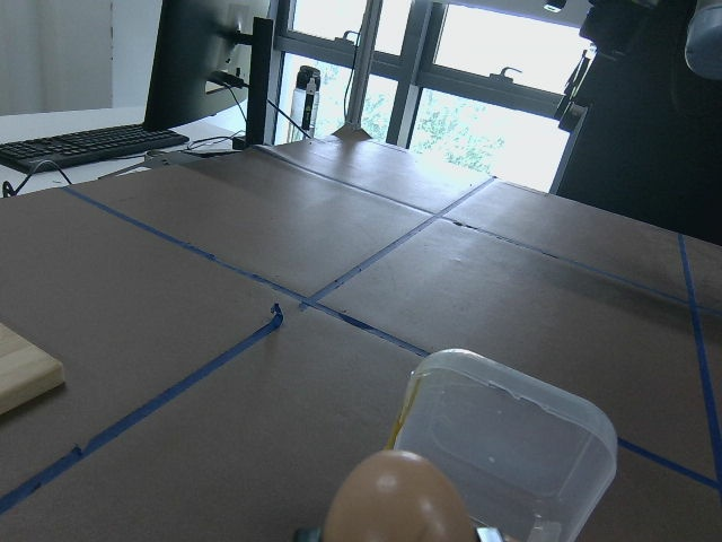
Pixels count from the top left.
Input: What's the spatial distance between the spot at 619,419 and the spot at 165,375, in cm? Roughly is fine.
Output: 40
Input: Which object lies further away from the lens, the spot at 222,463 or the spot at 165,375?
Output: spot at 165,375
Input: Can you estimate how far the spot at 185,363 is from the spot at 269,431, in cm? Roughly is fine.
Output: 10
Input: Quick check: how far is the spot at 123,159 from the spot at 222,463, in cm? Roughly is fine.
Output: 97
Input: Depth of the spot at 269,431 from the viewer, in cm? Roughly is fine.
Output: 38
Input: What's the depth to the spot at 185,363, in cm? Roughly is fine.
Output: 43
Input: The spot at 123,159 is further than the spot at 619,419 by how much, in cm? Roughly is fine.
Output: 66
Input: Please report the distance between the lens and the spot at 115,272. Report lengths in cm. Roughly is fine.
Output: 54
